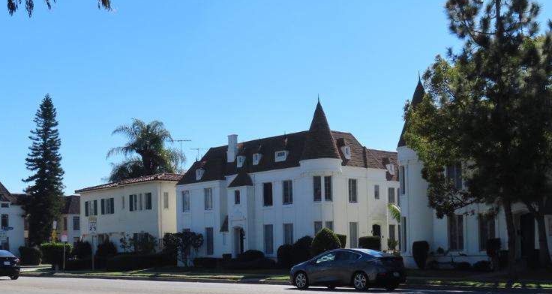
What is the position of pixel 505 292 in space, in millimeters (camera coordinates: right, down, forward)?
(7029, 4461, 22835)

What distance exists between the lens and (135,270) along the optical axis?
49.0m

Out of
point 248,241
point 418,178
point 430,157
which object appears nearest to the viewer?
point 430,157

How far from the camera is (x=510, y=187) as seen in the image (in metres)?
25.8

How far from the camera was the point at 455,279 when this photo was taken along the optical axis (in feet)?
95.1

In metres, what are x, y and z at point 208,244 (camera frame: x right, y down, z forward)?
(-4.78, 6.83, 52.53)

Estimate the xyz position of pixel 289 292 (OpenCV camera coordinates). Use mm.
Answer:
(412, 4577, 23422)

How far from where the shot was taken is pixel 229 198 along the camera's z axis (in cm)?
5043

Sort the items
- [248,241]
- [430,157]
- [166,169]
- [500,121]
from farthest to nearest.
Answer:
[166,169]
[248,241]
[430,157]
[500,121]

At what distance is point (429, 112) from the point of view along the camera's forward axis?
29.3m

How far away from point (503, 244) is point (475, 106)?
10718 millimetres

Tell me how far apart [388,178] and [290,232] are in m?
8.30

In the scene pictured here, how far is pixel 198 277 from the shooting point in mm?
36746

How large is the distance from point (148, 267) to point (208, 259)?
4.65 meters

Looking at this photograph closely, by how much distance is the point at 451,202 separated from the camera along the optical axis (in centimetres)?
3093

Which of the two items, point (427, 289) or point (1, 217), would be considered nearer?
point (427, 289)

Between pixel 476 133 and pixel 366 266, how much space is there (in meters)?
6.02

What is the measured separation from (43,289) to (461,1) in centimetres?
1848

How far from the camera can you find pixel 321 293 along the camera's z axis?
22705 millimetres

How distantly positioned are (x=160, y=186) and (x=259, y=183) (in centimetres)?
1163

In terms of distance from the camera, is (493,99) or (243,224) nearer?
(493,99)

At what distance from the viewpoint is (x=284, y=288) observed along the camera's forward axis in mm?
27375

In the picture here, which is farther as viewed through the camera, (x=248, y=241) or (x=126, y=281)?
(x=248, y=241)
